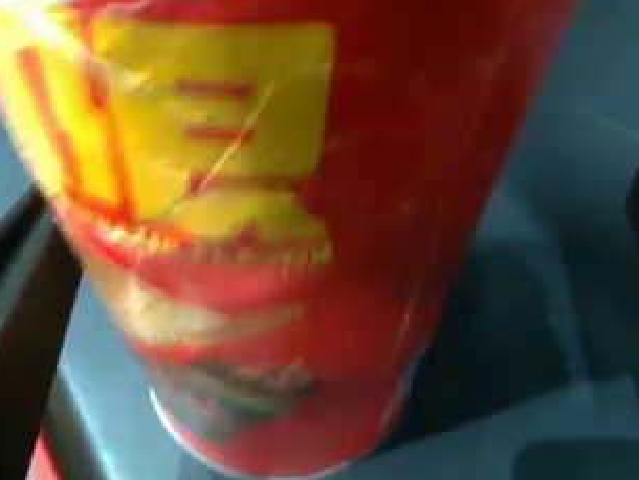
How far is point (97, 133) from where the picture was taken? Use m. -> About 0.069 m.
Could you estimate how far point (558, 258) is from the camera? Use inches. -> I'd say 7.7 in.
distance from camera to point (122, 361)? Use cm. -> Depth: 18.1 cm.
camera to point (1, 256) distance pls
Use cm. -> 9.6 cm, roughly.
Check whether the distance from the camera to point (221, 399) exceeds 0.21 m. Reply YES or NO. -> NO
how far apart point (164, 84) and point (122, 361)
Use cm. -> My estimate is 13.3 cm.
